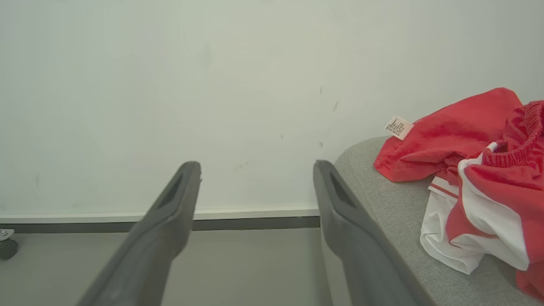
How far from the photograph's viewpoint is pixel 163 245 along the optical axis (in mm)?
77

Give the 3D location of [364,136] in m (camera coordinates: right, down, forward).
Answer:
(0.213, -0.038, 0.652)

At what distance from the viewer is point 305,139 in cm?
66.2

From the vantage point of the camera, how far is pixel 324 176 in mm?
100

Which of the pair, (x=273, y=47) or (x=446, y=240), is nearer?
(x=446, y=240)

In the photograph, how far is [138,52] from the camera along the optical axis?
23.03 inches

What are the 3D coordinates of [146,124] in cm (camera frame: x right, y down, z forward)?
(-29.6, -6.8, 65.7)

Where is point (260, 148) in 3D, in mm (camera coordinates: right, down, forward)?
(-29, -10, 676)

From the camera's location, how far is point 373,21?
1.794 feet

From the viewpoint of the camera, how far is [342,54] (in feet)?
1.892

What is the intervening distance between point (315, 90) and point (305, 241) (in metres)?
0.388

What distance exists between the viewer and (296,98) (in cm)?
62.0

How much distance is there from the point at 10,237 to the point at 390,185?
1059 millimetres

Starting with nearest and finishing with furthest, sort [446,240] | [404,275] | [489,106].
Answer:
[404,275] < [446,240] < [489,106]

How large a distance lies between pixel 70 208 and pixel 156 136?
14.69 inches

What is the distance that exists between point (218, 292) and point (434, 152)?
21.02 inches

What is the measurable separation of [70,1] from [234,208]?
22.89 inches

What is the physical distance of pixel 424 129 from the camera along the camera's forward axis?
1.225 ft

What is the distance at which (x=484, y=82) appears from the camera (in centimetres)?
58.8

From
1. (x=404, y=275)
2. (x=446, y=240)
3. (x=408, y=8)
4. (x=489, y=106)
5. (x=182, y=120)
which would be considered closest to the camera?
(x=404, y=275)

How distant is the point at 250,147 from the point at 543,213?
54.5 cm

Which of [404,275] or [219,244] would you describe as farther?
[219,244]

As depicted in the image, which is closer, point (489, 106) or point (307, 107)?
point (489, 106)
